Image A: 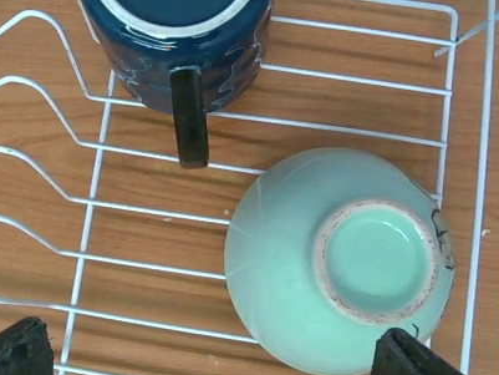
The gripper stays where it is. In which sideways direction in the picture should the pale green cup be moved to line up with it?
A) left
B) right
A
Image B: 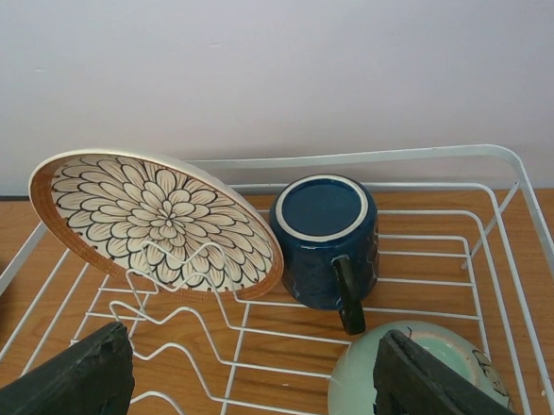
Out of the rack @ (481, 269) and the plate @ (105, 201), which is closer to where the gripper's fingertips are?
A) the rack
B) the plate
B
